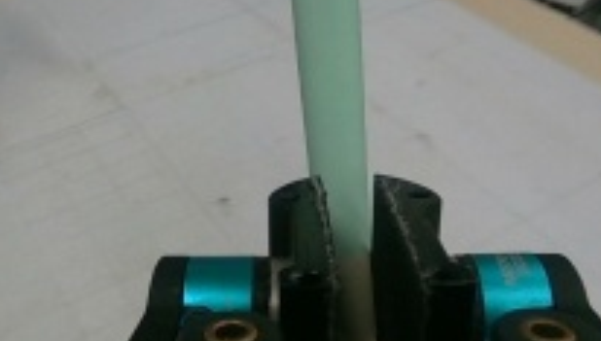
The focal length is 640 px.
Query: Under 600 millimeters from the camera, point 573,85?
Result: Yes
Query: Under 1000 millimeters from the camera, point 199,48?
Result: Yes
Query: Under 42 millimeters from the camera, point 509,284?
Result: No
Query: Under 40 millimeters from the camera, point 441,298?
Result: No
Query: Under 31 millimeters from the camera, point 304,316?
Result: No
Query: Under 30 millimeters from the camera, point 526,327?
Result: No
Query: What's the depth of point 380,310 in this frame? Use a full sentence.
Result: The z-distance from the camera to point 380,310 is 95 millimeters.
